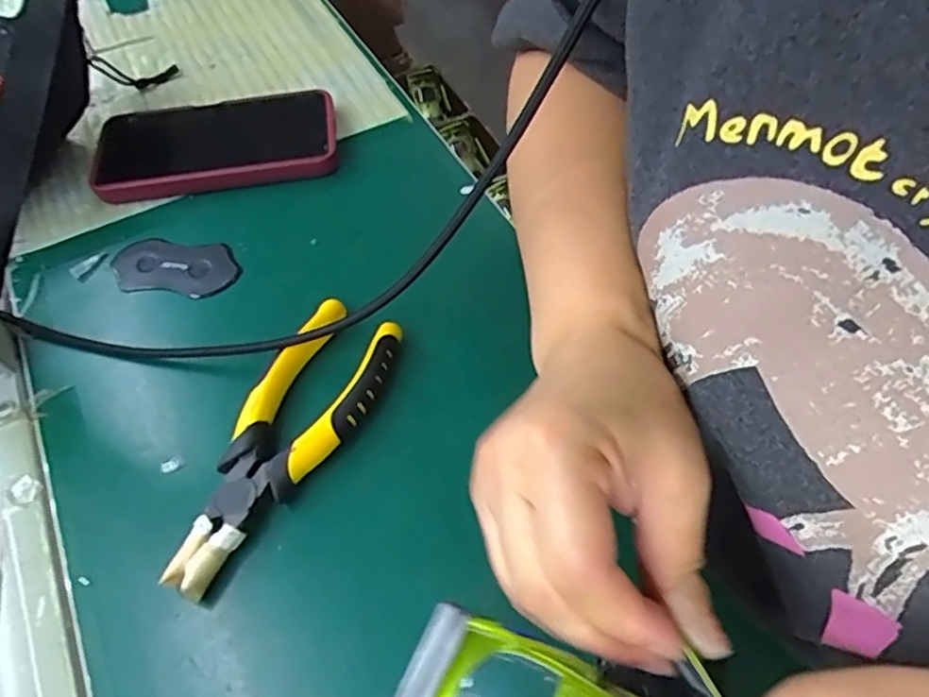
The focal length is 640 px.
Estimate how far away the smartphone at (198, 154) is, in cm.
45.7
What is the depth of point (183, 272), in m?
0.405
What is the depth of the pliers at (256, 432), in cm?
32.8
